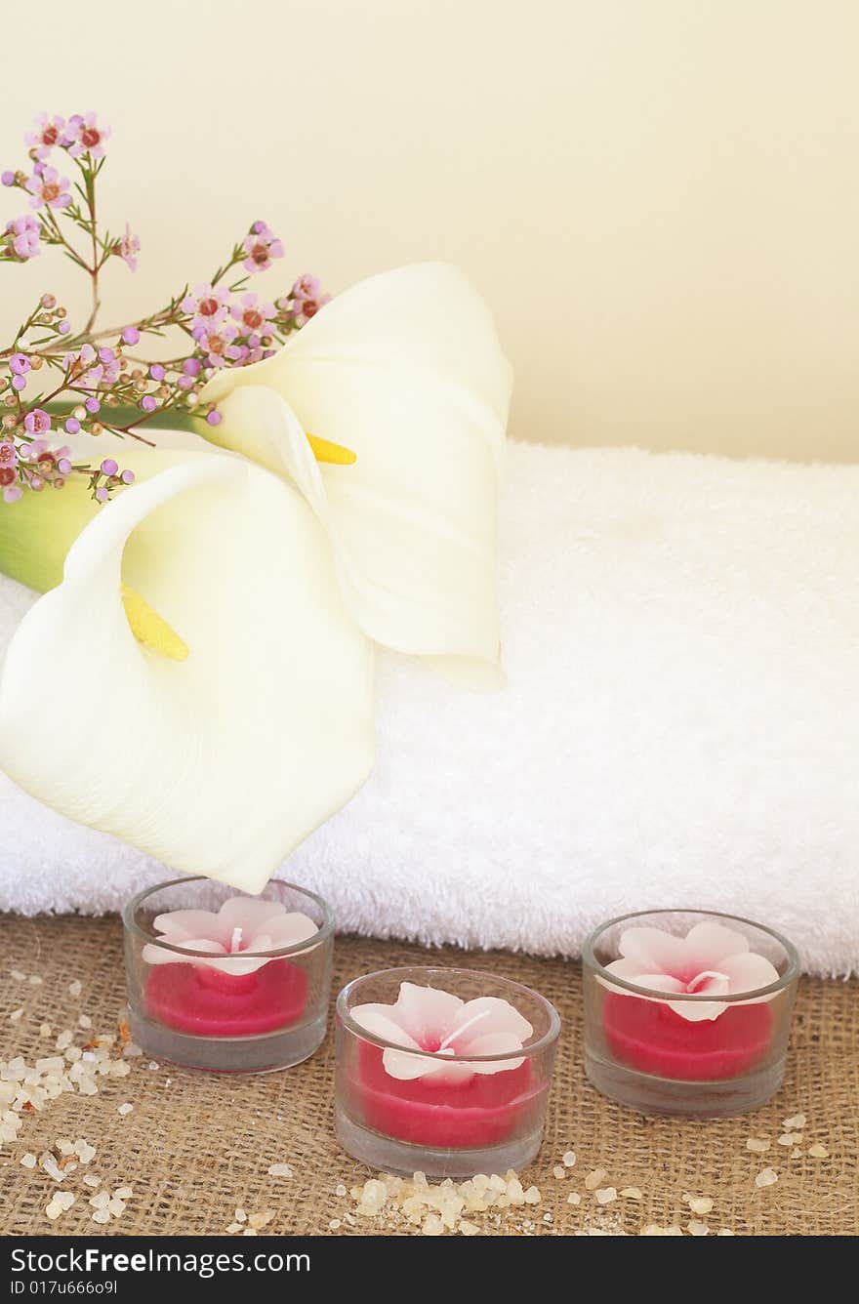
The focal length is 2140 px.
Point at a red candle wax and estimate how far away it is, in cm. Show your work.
Position in the image: (446, 1103)
Endpoints: (356, 1097), (537, 1111)
Size in the image = √((537 − 356)² + (1111 − 1097)²) = 182 px
Actual size ≈ 4.2 cm
Distance from the camera = focal length × actual size ÷ size in the image = 2140 × 4.2 ÷ 182 = 49.4 cm
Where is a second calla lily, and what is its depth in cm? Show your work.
Position in the image: (404, 447)
Endpoints: (353, 287), (443, 655)
Size in the image = √((443 − 353)² + (655 − 287)²) = 379 px
Actual size ≈ 9.8 cm
Distance from the camera = focal length × actual size ÷ size in the image = 2140 × 9.8 ÷ 379 = 55.3 cm
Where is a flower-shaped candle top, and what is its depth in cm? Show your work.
Position in the image: (445, 1033)
Endpoints: (354, 1021), (531, 1036)
Size in the image = √((531 − 354)² + (1036 − 1021)²) = 178 px
Actual size ≈ 4.3 cm
Distance from the camera = focal length × actual size ÷ size in the image = 2140 × 4.3 ÷ 178 = 51.7 cm
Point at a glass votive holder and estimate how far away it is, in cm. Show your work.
Position in the image: (443, 1070)
Endpoints: (337, 1064), (551, 1078)
Size in the image = √((551 − 337)² + (1078 − 1064)²) = 214 px
Actual size ≈ 5.1 cm
Distance from the camera = focal length × actual size ÷ size in the image = 2140 × 5.1 ÷ 214 = 51.0 cm
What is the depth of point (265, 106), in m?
0.725
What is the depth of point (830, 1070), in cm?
56.5
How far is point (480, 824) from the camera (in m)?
0.583
